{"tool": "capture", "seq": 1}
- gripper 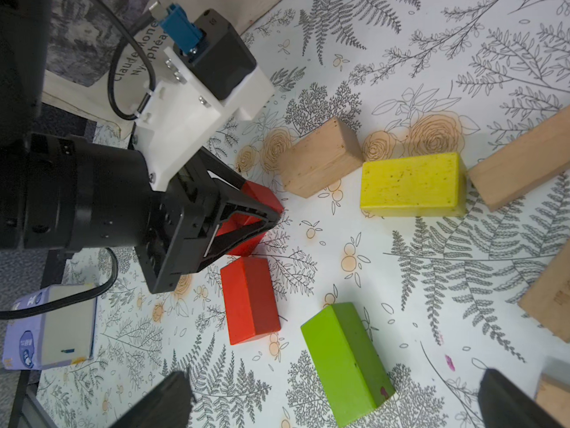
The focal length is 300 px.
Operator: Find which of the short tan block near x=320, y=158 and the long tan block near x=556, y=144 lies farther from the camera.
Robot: The short tan block
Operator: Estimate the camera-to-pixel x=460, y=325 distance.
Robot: 16.2 centimeters
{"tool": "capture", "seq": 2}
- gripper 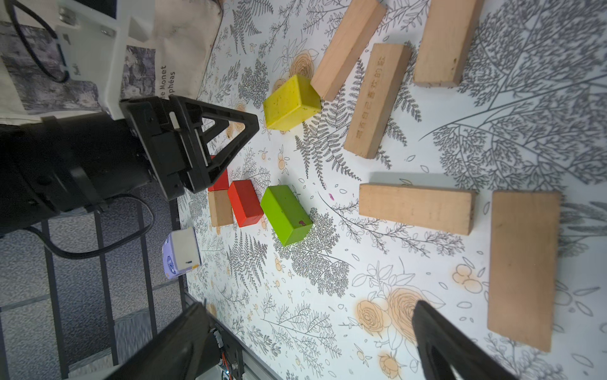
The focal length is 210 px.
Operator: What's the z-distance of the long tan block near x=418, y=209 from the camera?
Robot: 14.6 centimeters
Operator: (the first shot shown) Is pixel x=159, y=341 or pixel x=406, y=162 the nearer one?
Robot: Pixel x=406, y=162
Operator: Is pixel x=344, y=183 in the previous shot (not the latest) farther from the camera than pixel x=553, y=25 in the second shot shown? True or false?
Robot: True
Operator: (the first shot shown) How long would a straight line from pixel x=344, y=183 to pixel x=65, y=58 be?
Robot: 32.5 centimeters
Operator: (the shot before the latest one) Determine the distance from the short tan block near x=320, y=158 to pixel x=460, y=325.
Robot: 13.9 centimeters
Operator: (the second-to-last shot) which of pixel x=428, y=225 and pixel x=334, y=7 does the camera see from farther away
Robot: Pixel x=334, y=7
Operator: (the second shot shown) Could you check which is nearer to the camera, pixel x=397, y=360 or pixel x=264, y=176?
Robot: Pixel x=397, y=360
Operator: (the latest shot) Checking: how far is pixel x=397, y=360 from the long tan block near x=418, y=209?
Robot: 12.8 centimeters
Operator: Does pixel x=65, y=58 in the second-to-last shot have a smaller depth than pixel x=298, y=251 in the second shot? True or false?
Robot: False
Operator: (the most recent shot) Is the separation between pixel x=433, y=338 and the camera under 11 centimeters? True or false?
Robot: True
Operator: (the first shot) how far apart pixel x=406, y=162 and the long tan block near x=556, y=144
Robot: 7.6 centimeters
